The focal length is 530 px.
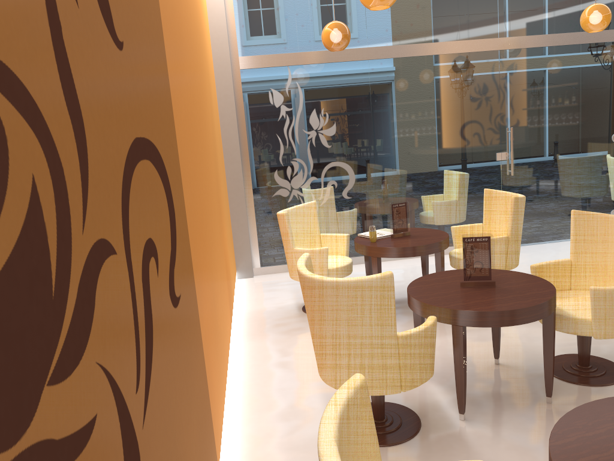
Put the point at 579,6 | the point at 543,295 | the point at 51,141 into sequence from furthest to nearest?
the point at 579,6 > the point at 543,295 > the point at 51,141

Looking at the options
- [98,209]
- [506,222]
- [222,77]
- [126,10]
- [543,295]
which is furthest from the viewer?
[222,77]

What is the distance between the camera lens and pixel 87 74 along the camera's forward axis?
1.09m

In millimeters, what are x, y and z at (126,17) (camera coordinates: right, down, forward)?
(-521, -613, 1533)

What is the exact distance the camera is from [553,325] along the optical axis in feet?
10.0

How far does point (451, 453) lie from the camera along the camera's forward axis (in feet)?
9.12

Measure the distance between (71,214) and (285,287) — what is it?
205 inches

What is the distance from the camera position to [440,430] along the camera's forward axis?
300 centimetres

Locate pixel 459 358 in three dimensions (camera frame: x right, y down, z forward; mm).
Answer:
(858, 719, 2988)

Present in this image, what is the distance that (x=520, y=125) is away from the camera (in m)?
6.73

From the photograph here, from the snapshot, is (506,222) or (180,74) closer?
(180,74)

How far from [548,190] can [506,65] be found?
1702 millimetres

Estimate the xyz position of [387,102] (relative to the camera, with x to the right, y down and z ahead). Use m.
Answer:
(0.99, -1.56, 6.50)

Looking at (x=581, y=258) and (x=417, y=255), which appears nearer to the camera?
(x=581, y=258)

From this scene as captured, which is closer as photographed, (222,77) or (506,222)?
(506,222)

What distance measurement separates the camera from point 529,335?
418 centimetres

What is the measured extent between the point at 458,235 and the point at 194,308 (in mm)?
3531

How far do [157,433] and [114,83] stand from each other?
90cm

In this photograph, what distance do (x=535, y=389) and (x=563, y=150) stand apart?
4.46 m

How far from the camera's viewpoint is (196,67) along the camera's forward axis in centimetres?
382

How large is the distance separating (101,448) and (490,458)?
233cm

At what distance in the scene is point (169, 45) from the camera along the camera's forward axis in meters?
2.45

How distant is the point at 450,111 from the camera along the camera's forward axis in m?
6.60
